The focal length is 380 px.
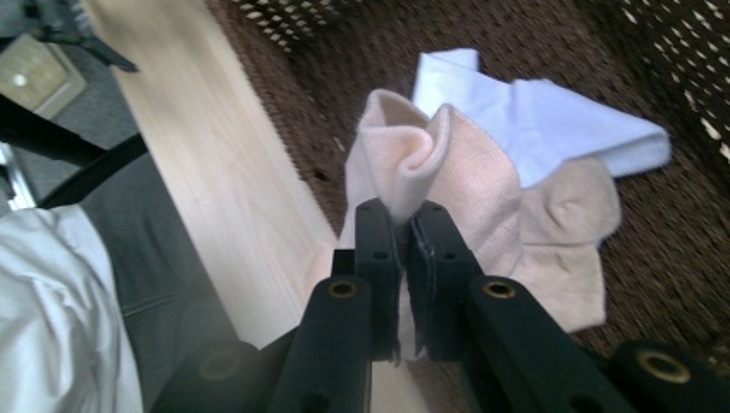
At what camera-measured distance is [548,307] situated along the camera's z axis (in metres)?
0.265

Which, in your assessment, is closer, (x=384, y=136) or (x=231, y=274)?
(x=384, y=136)

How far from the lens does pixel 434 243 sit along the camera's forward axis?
0.085 m

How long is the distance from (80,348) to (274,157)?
0.291 meters

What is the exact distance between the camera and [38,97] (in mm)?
1230

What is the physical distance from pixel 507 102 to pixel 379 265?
0.266 metres

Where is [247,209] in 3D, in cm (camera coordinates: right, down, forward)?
(-11.1, 0.3, 35.3)

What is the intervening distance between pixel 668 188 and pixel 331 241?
267 mm

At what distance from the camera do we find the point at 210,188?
1.192 feet

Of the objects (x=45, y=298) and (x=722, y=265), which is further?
(x=45, y=298)

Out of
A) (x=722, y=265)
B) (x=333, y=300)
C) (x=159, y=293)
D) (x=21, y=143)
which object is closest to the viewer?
(x=333, y=300)

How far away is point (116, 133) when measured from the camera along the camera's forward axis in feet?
4.047

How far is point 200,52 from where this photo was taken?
1.241 feet

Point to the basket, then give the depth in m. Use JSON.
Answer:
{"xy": [672, 250], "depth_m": 0.275}

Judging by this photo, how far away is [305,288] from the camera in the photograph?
0.334m

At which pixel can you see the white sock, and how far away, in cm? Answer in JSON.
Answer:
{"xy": [553, 116], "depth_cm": 27.9}

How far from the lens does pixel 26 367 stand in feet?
1.161

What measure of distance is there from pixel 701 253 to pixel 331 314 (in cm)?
32.7

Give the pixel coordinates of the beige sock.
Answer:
(469, 164)

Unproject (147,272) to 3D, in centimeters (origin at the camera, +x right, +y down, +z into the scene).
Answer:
(-26.8, 8.2, 45.9)
